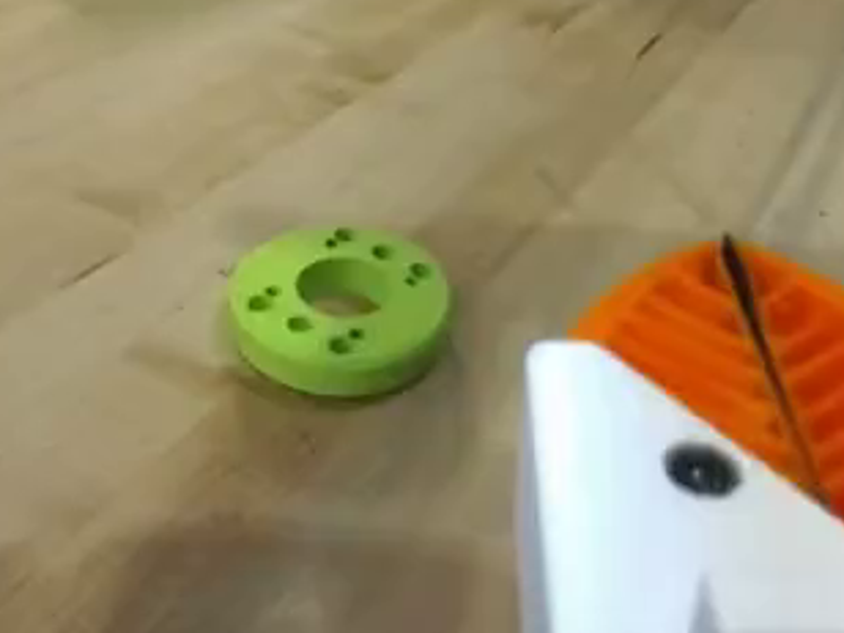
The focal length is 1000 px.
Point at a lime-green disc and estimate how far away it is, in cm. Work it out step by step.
Location: (341, 300)
Edges: (231, 312), (448, 312)
Size in the image = 448 - 231 = 217 px
Actual size ≈ 8.5 cm
Distance = focal length × actual size / size in the image = 1000 × 8.5 / 217 = 39.2 cm
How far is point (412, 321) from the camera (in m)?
0.396
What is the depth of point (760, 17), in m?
0.761
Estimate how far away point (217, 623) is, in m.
0.303
